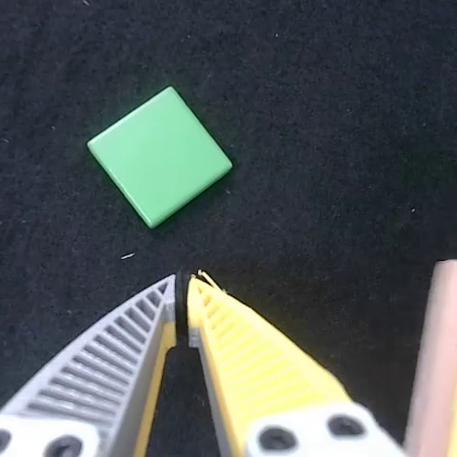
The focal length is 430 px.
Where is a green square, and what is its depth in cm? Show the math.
Location: (158, 156)
Endpoints: (128, 114), (192, 198)
Apparent size = sqrt((192 - 128)**2 + (198 - 114)**2) = 106 px
Physical size ~ 3.5 cm
Distance = focal length * physical size / apparent size = 430 * 3.5 / 106 = 14.2 cm
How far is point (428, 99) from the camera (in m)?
0.164
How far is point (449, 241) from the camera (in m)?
0.158
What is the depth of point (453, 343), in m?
0.150
